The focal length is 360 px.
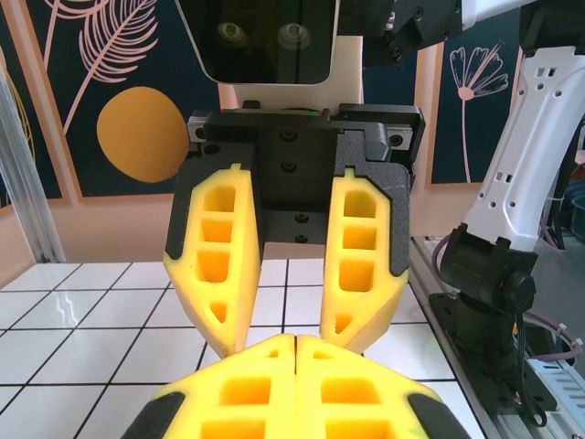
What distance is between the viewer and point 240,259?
115mm

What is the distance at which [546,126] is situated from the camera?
33.4cm

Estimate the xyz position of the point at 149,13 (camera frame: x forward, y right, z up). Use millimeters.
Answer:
(608, -240, 354)

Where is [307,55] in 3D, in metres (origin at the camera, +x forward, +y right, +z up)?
(0.113, 0.005, 0.052)

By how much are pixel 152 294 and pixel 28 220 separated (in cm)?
36.1

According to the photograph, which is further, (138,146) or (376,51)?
(138,146)

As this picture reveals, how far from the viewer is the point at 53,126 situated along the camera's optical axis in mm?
683

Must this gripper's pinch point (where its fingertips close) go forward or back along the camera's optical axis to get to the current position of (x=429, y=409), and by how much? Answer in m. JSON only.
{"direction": "back", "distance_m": 0.034}

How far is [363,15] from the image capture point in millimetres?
103

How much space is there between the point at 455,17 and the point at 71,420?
49.8 cm

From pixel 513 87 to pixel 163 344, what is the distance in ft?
2.304

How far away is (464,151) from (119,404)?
2.203 feet

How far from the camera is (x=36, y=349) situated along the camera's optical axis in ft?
1.561

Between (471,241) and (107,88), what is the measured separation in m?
0.650

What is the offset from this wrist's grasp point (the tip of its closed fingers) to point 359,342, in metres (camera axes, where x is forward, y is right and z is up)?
(0.016, 0.019, -0.002)

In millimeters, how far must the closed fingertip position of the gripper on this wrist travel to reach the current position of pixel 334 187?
57

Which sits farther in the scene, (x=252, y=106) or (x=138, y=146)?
(x=138, y=146)

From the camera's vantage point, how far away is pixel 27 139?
2.274ft

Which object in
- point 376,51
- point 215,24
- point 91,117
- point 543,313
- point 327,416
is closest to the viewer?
point 327,416

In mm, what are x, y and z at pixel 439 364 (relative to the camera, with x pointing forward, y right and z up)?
(423, 175, -168)

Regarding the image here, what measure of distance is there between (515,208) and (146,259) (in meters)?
0.685

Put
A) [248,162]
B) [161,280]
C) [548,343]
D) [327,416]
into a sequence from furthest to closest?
[161,280], [548,343], [248,162], [327,416]

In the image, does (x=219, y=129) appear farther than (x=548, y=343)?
No

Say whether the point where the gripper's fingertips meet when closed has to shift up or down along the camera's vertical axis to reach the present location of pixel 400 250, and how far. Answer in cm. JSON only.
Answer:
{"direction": "up", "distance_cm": 2.5}

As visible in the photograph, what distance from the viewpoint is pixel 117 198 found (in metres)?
0.735

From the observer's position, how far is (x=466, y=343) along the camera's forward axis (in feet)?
1.403

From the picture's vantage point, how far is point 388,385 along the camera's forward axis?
6.7 centimetres
